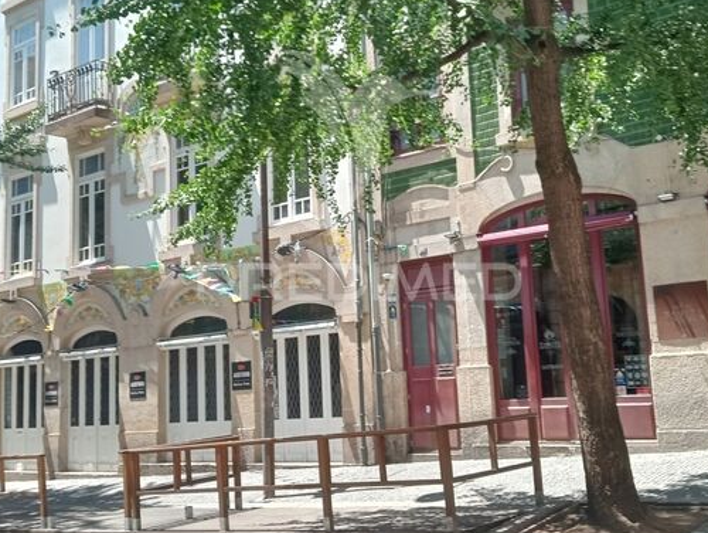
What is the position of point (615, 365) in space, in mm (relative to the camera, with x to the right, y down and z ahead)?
(3857, 1450, 14672)

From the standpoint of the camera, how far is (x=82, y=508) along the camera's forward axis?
1471cm

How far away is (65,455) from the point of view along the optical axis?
2159cm

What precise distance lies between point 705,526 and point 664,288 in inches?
218

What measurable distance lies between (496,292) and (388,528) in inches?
249

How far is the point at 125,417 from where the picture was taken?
20084mm

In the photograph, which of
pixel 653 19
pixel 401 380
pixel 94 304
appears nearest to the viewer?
pixel 653 19

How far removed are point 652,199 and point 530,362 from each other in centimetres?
313

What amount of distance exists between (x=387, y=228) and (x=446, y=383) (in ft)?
8.96

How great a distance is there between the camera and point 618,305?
48.1 feet

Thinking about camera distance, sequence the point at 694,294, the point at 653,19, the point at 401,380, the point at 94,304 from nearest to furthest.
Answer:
the point at 653,19
the point at 694,294
the point at 401,380
the point at 94,304

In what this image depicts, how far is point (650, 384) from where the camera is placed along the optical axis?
14116 millimetres

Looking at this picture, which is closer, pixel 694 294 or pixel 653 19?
pixel 653 19

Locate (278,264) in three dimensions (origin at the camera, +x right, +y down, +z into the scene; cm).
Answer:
(-134, -4, 1758)

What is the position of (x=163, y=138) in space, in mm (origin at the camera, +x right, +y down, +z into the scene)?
(-3889, -2619, 20169)

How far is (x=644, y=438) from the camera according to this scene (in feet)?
46.4

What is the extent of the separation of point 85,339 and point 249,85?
1276cm

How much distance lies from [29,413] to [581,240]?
16879mm

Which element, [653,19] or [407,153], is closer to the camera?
[653,19]

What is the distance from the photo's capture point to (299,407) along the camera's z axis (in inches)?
688

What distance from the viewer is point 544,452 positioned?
48.9 ft

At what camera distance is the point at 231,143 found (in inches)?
449

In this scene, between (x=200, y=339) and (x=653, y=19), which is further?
(x=200, y=339)
